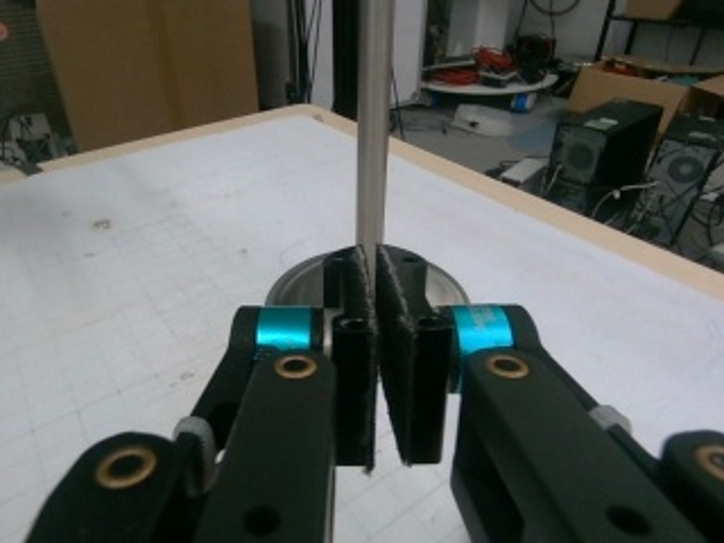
Q1. Tell me the distance from the viewpoint to the spot at (292, 213). Answer in millimetres. Reply in plain English.
A1. It's roughly 475 millimetres from the lens.

Q2. Tell me the distance from the viewpoint to the spot at (403, 240). Answer in millimetres. Reply in plain English.
A2. It's roughly 435 millimetres from the lens.

Q3. Tell me the distance from the viewpoint to the spot at (702, 39). Answer in millimetres. Reply in plain English.
A3. It's roughly 2755 millimetres from the lens.

Q4. Tell me the distance from the viewpoint to the spot at (480, 435). Answer in millimetres. Reply in plain English.
A4. It's roughly 64 millimetres from the lens.

Q5. Tell me the distance from the viewpoint to the spot at (150, 369). Answer in millimetres. Reply in plain English.
A5. It's roughly 302 millimetres from the lens.

